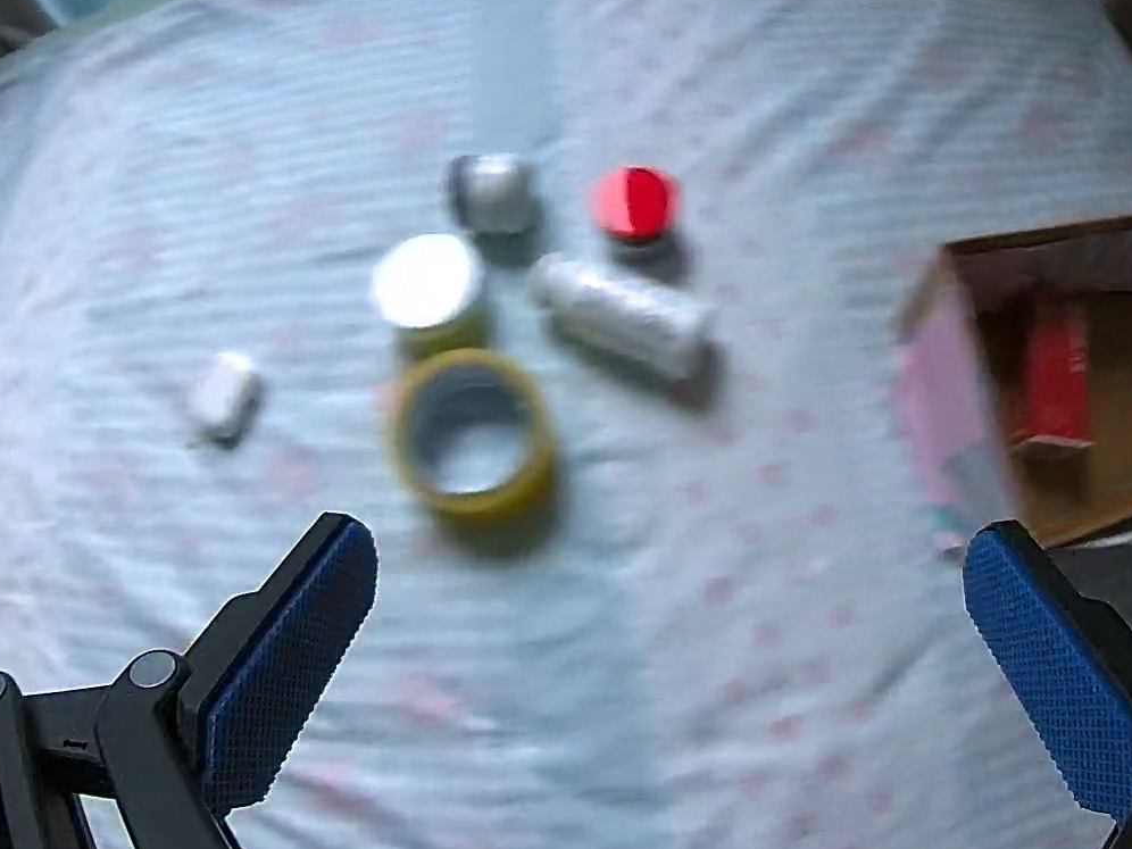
The white-capped bottle near (618, 313) measures 2 inches across.
From the viewpoint of this photo, the yellow tape roll near (467, 425) is 17 inches away.
The estimated length of the white-capped bottle near (618, 313) is 5 inches.
Straight-line distance, the white-capped bottle near (618, 313) to the white round lid near (430, 277): 5 inches.
